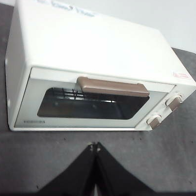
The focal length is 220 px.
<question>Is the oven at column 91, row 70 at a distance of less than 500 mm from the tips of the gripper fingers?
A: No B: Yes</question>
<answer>B</answer>
